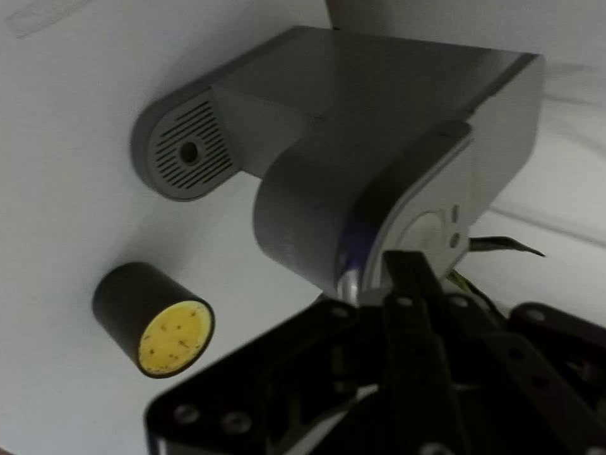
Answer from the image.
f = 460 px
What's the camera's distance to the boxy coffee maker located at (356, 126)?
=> 36.5 cm
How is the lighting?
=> The lighting is dim, leaving the scene rather dark and muted.
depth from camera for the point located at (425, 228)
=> 33.0 cm
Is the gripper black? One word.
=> Yes
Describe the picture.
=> A black robot gripper is in front of a grey coffee machine on a white surface, with a dark cylinder with a speckled yellow end nearby and some green leaves partly hidden behind the gripper.
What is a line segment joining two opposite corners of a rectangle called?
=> It is called a diagonal.
